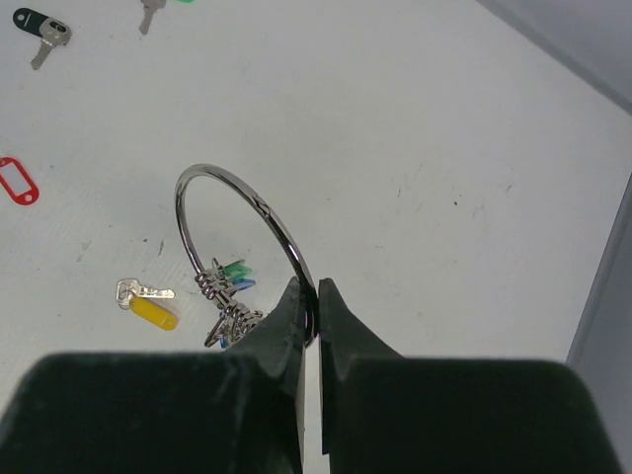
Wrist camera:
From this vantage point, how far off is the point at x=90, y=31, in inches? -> 15.1 in
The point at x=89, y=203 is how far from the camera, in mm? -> 368 mm
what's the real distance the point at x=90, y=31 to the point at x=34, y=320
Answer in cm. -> 28.8 cm
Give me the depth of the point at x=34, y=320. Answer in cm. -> 34.7 cm
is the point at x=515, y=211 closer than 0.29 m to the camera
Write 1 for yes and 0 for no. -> 0
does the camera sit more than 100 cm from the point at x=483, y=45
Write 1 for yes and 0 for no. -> 0
